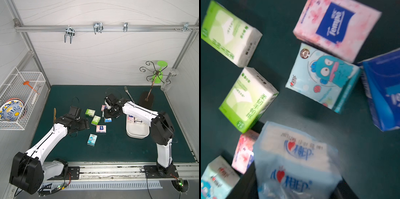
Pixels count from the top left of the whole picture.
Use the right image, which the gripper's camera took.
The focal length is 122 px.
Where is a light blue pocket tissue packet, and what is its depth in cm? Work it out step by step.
Location: (296, 165)
Edges: (254, 162), (337, 162)
Apparent size = 337 - 254 = 83 px
Real size ≈ 4.6 cm
Depth = focal length · real size / apparent size = 122 · 4.6 / 83 = 6.8 cm
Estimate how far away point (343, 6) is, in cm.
12.7
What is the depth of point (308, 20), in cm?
13.6
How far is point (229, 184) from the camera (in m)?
0.192
